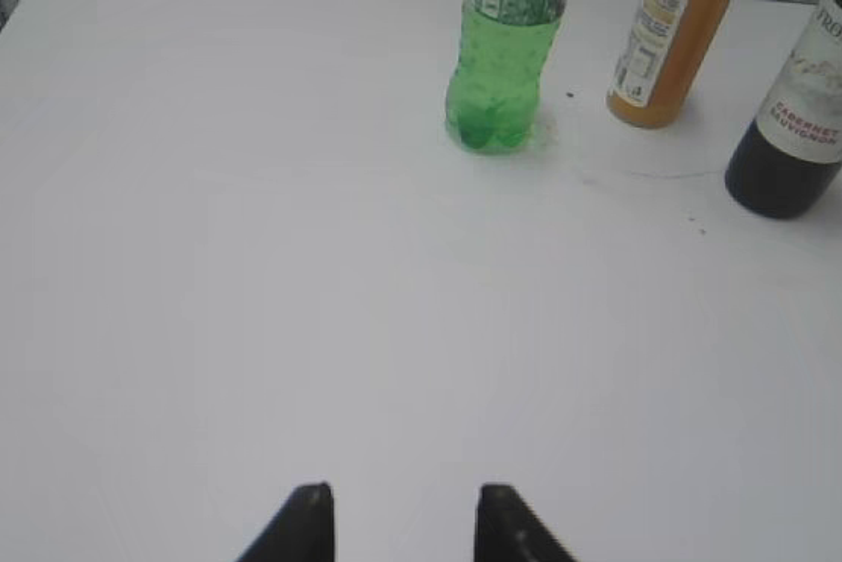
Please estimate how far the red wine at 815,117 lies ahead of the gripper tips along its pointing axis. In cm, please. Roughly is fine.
30 cm ahead.

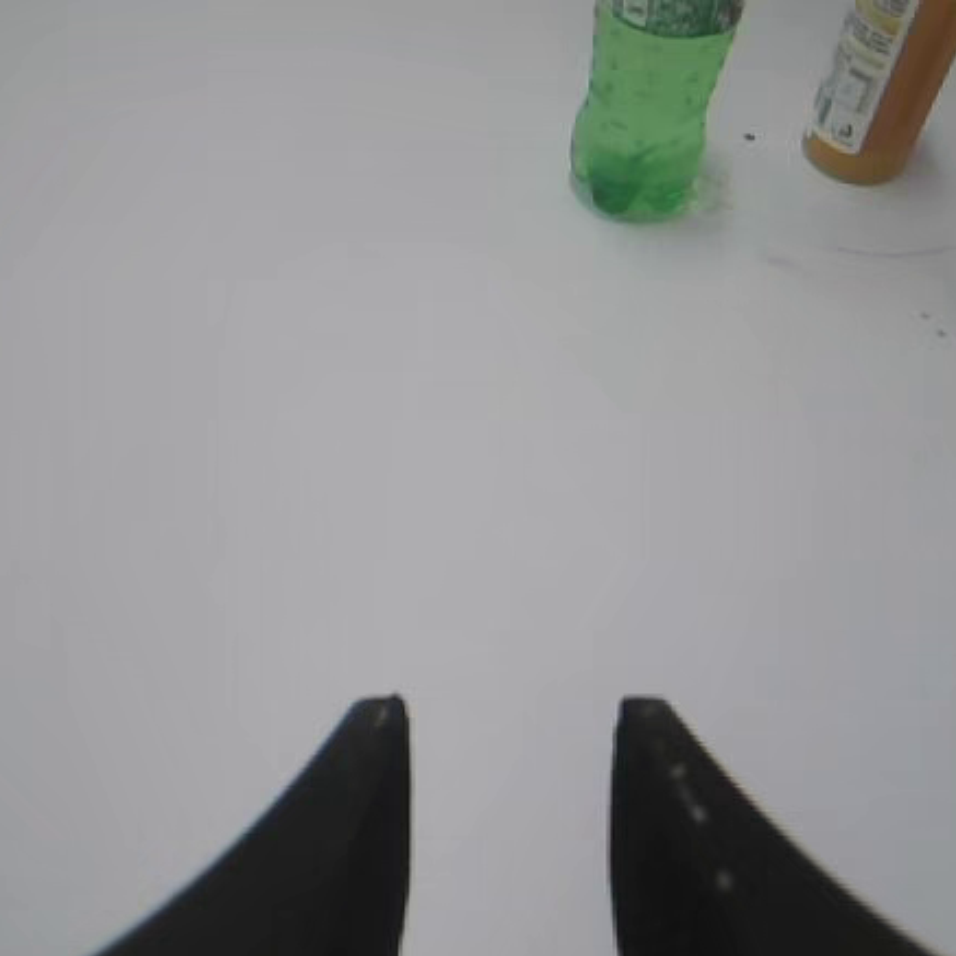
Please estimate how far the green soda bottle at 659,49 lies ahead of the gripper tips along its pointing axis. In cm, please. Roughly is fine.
34 cm ahead.

